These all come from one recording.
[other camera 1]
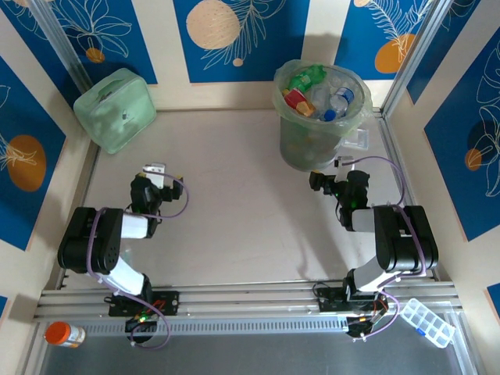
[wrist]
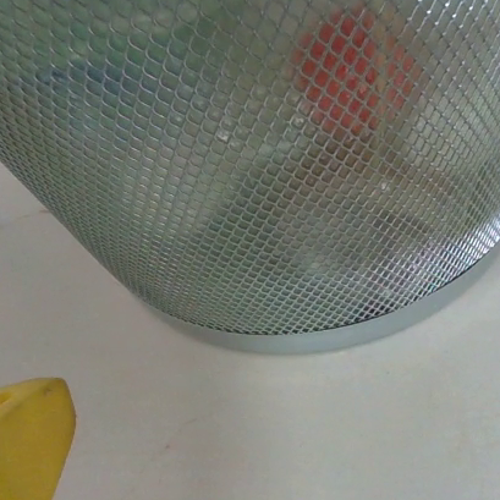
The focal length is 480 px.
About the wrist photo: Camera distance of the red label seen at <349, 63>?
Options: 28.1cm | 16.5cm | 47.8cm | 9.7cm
9.7cm
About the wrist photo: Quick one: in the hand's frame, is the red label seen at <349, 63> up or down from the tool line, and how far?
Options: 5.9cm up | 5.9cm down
5.9cm up
